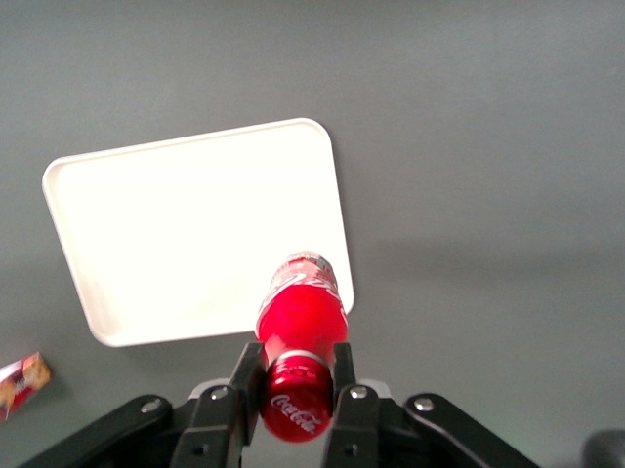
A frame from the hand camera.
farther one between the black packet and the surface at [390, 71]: Black packet not found.
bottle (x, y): [304, 315]
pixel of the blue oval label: No blue oval label in this image.
